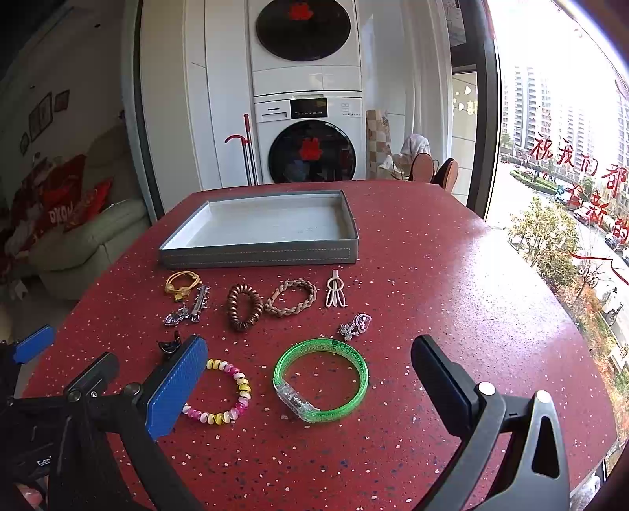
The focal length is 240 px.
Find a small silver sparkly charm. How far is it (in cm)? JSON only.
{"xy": [361, 322], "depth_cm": 21.7}
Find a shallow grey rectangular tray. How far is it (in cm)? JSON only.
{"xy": [289, 228], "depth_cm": 40.7}
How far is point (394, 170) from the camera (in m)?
1.039
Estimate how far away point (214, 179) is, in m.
1.252
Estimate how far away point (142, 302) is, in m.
0.274
